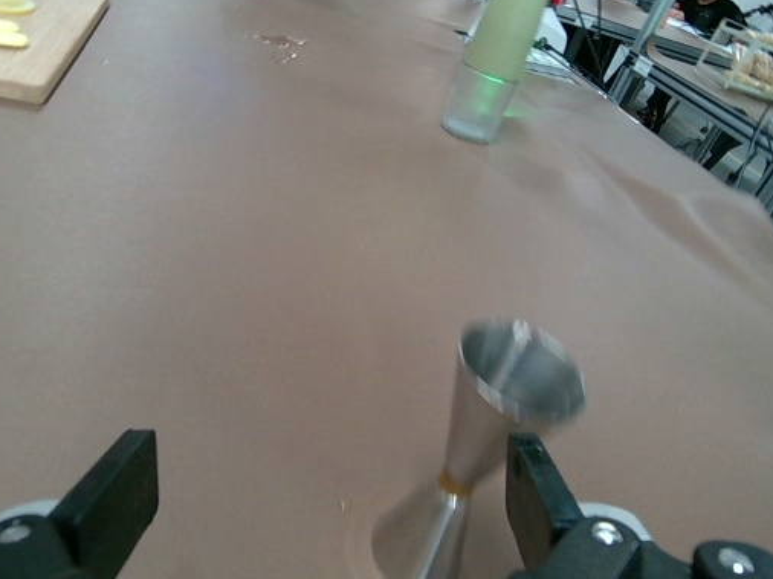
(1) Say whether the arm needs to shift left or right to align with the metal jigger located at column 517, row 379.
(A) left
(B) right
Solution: B
